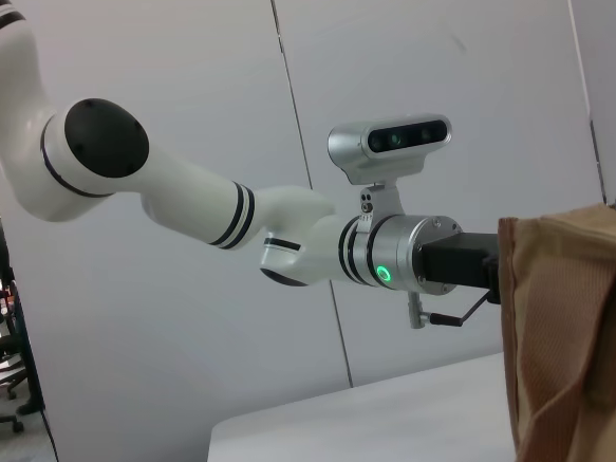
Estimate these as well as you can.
sensor-to-point column 208, row 21 distance:
84.5 centimetres.
point column 447, row 313 depth:
89.3 centimetres.
farthest of point column 156, row 310 and point column 103, row 176:
Point column 156, row 310.
